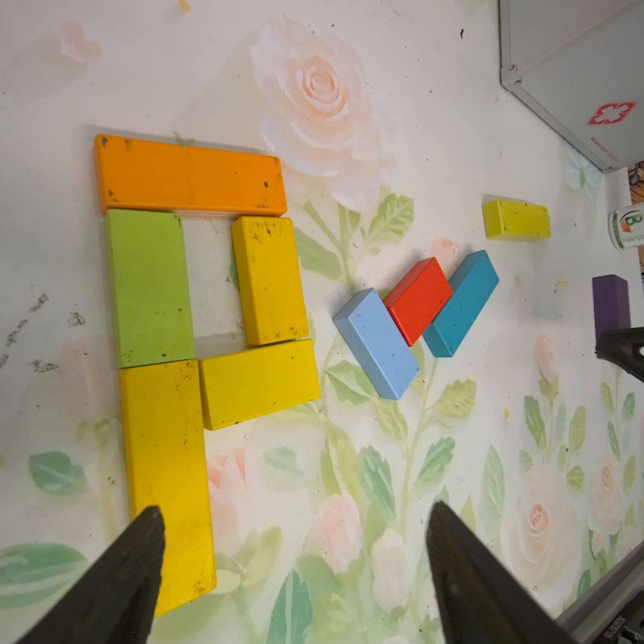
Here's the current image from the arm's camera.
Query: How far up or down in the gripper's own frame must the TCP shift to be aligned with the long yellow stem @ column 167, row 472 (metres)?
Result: Down by 0.031 m
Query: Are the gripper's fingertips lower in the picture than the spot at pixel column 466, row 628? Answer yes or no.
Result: No
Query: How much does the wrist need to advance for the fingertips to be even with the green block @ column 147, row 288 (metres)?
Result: 0.079 m
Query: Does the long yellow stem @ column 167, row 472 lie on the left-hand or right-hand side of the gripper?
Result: Left
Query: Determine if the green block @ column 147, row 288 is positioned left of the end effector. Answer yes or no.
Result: Yes
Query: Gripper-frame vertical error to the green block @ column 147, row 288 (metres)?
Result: Up by 0.030 m
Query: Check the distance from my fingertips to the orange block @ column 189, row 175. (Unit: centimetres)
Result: 14.2 cm
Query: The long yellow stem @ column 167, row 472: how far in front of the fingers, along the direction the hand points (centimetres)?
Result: 4.4 cm
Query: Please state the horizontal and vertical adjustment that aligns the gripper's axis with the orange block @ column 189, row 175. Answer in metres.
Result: Left by 0.050 m, up by 0.067 m
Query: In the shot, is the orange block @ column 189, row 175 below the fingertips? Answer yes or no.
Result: No
